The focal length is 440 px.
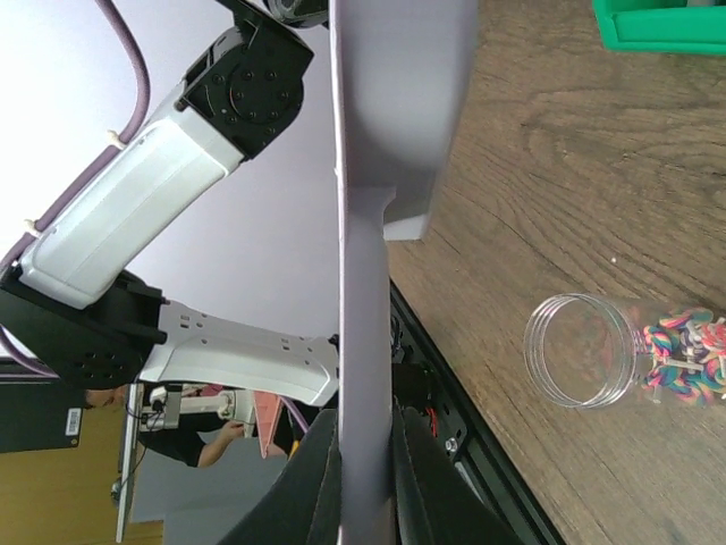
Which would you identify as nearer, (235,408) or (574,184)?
(574,184)

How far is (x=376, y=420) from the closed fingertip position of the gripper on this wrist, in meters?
0.021

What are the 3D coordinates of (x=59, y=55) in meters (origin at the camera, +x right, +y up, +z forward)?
(-0.371, 0.268, 0.540)

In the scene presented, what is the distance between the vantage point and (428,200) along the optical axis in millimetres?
112

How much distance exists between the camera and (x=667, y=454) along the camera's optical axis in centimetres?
29.9

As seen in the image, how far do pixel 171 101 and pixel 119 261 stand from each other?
0.124 m

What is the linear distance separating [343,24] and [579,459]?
1.285 ft

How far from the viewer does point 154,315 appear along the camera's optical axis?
0.396 metres

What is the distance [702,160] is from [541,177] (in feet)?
0.484

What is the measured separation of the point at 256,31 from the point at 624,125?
29.1 cm

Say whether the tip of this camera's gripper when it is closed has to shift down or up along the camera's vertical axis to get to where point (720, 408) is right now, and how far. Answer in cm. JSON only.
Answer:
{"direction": "down", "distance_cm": 5.0}

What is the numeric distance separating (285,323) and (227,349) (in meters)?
0.437

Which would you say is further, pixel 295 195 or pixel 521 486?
pixel 295 195

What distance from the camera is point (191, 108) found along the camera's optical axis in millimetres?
274

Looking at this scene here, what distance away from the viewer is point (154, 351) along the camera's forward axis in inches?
14.91

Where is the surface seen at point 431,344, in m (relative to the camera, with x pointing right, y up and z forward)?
(0.094, -0.095, 0.586)

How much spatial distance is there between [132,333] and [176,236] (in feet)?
1.218

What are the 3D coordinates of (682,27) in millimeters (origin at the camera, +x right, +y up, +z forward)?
(205, 155, 279)

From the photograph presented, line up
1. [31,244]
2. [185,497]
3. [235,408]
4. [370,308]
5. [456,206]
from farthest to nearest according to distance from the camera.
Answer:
1. [185,497]
2. [235,408]
3. [456,206]
4. [31,244]
5. [370,308]

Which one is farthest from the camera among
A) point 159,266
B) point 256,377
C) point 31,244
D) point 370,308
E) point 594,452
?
point 159,266

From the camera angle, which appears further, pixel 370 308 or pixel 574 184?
pixel 574 184

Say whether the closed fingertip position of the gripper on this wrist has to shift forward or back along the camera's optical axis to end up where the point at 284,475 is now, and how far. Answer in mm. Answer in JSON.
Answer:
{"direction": "back", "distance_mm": 31}

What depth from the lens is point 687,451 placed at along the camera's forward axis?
287 mm

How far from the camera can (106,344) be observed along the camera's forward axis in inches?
13.58

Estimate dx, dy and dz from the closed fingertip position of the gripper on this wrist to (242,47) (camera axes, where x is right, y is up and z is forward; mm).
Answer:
(-72, 169, 167)

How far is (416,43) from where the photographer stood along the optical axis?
8.0cm

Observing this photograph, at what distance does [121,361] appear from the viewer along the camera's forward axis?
1.181 ft
